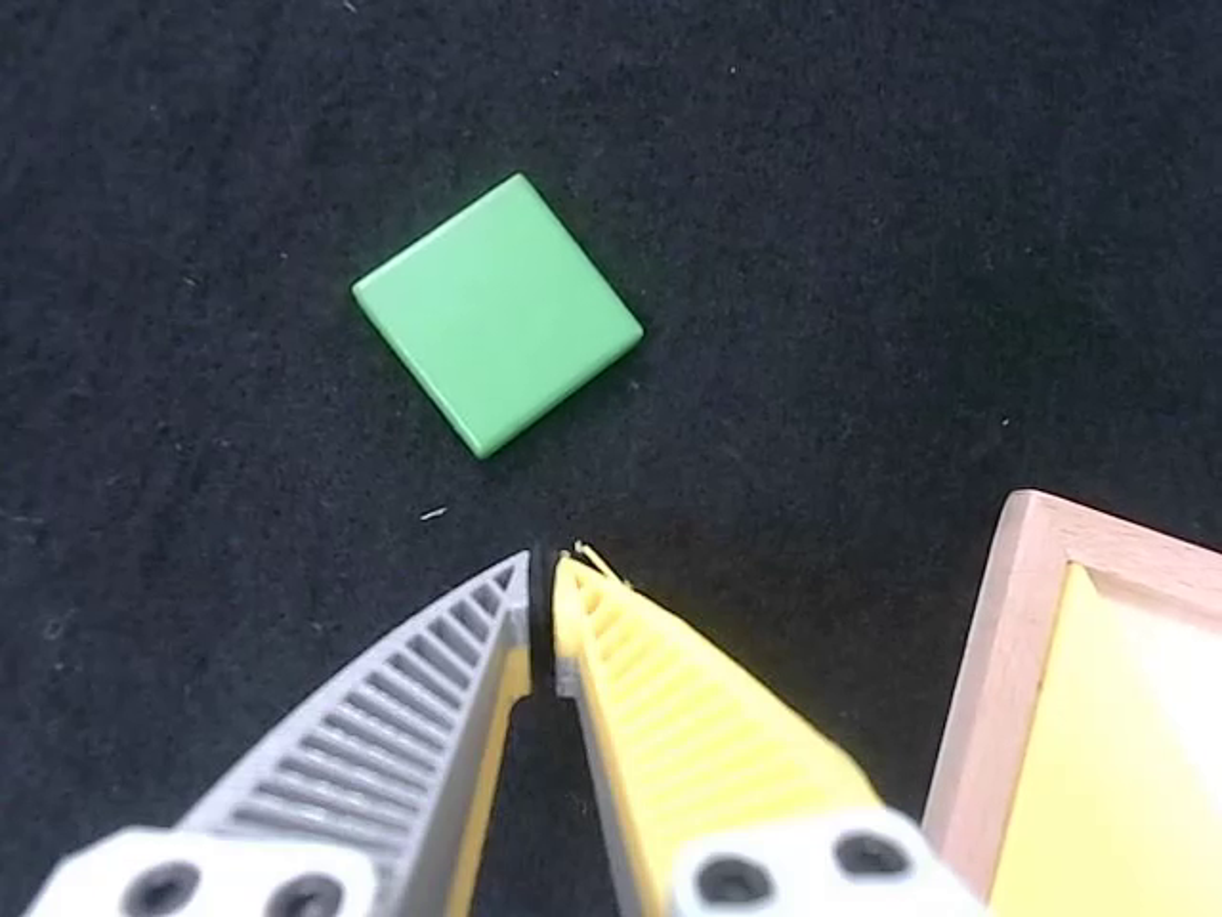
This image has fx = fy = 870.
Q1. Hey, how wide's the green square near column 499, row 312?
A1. Maybe 3.5 centimeters.

